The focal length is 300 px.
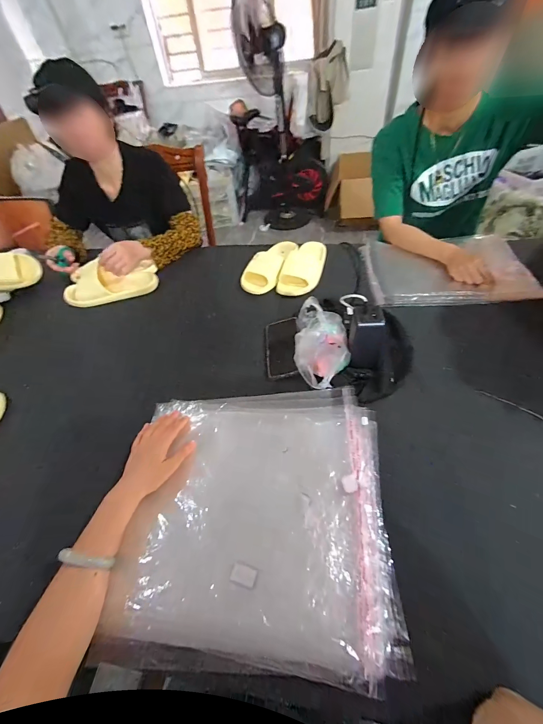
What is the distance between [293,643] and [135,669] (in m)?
0.192

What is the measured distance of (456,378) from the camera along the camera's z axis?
0.560 metres

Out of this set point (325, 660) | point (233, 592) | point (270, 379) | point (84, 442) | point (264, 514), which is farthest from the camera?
point (84, 442)

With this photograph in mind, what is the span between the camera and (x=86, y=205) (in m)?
1.074

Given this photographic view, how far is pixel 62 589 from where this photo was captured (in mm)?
374

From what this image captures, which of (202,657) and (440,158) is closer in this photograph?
(202,657)

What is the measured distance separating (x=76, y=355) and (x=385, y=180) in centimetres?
99.4

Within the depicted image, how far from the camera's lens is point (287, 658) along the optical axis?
1.144 ft

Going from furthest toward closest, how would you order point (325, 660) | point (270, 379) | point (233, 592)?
1. point (270, 379)
2. point (233, 592)
3. point (325, 660)

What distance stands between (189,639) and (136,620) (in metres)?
0.071

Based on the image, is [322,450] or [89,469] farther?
[89,469]

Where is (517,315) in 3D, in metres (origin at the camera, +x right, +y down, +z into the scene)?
(0.546, -0.102, 0.659)

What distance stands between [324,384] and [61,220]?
1157 mm

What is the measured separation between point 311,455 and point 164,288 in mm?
641

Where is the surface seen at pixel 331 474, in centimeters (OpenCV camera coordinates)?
(9.1, 17.0, 44.8)

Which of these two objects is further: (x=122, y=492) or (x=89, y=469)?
(x=89, y=469)

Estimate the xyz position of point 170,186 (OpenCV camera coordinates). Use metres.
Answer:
(-0.384, -0.666, 1.126)

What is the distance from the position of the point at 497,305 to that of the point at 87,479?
111.4cm

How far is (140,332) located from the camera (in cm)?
80.1

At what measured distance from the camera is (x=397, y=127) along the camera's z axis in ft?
2.739

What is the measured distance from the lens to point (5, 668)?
12.71 inches

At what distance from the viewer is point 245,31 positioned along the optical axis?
1963 mm

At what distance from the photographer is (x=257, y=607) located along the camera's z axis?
373 millimetres
